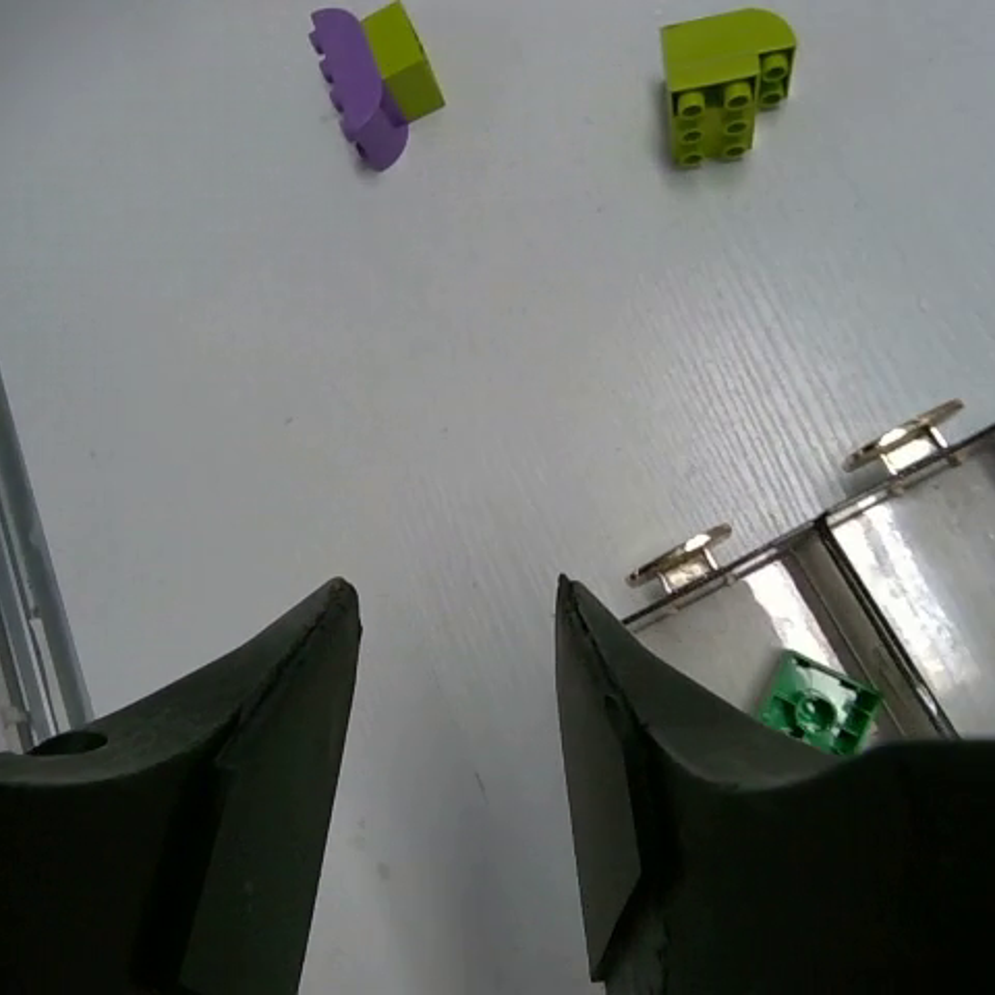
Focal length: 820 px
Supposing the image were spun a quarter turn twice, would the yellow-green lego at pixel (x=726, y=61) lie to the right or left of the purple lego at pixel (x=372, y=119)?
Left
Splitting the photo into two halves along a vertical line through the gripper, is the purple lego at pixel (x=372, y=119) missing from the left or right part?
Right
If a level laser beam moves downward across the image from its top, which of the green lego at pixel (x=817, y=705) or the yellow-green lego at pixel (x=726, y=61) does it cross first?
The yellow-green lego
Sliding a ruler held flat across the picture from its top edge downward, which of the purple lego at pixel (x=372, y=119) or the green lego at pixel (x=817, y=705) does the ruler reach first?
The purple lego
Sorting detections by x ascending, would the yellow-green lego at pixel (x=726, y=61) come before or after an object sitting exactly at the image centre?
After
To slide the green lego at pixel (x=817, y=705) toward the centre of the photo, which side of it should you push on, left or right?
Right
